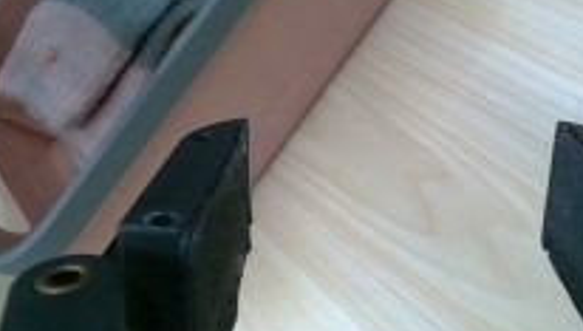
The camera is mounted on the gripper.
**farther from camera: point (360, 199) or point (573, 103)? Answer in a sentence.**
It's point (360, 199).

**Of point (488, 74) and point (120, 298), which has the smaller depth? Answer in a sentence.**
The closer one is point (120, 298).

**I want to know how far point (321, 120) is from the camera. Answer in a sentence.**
It's about 12 inches away.

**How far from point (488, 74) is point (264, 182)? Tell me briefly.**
5 inches

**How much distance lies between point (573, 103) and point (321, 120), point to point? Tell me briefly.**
Roughly 5 inches.

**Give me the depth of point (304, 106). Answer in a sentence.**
I'd estimate 12 inches.

